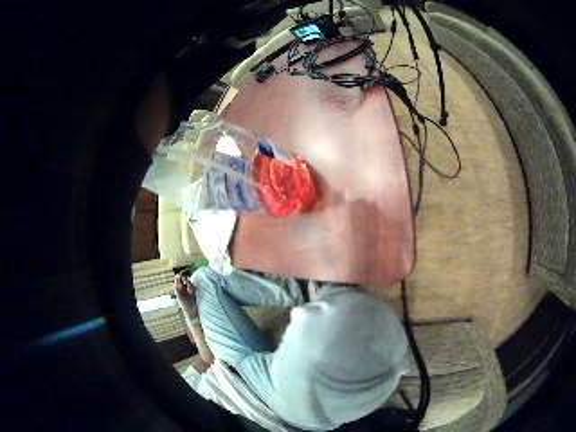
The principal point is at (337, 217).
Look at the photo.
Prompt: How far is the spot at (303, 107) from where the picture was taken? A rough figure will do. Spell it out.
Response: eight inches

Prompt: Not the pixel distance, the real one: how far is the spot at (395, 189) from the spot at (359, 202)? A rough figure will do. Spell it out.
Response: two inches

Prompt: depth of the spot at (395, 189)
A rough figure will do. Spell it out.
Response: six inches

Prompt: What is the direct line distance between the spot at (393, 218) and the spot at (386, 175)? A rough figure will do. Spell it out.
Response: two inches

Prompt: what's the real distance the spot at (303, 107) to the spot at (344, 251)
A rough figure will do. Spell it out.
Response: ten inches

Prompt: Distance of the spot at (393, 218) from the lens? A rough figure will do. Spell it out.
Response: six inches

